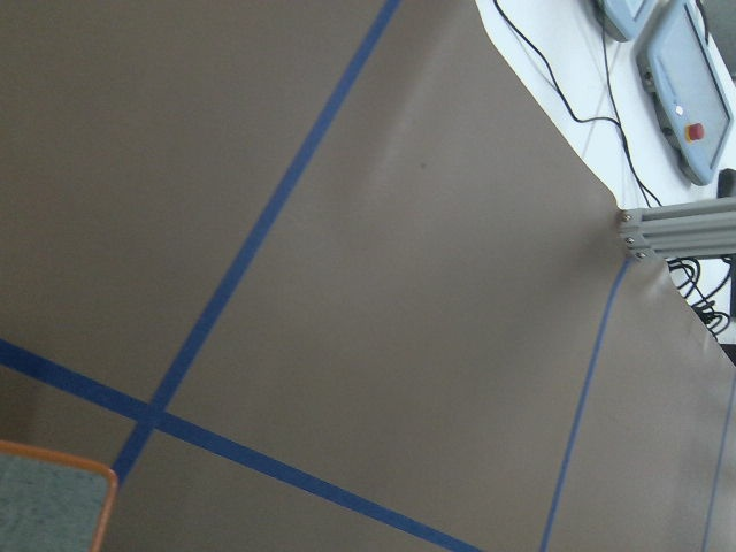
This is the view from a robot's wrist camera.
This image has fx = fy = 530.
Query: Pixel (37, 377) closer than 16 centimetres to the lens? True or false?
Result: False
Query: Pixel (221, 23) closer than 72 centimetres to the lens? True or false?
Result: True
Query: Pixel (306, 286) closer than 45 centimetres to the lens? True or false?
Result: True
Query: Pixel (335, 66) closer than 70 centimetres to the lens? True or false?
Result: True
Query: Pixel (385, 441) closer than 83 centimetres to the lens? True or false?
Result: True
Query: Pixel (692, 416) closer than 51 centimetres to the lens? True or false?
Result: False
